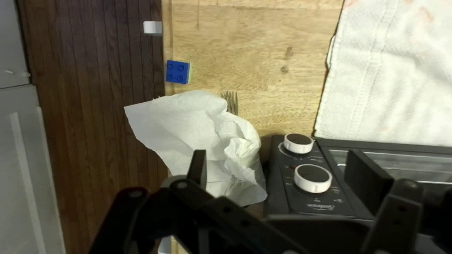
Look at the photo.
Operator: Would a finger opening of 2 cm be wide enough for the block seen at (178, 68)?
(A) No
(B) Yes
Robot: A
Operator: Does the block seen at (178, 68) need to move down or up in the image so that it reaches the paper towel seen at (182, 122)?
(A) up
(B) down
Robot: B
